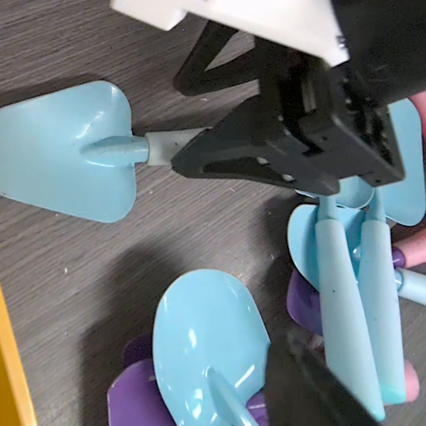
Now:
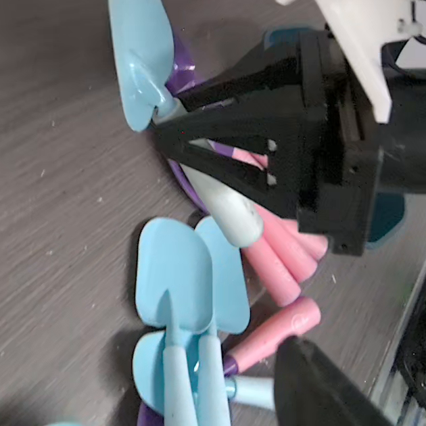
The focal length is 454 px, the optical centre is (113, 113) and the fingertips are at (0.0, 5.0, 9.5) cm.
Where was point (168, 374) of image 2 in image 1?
[324, 249]
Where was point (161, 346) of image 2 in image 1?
[313, 219]
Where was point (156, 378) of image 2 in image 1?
[308, 250]
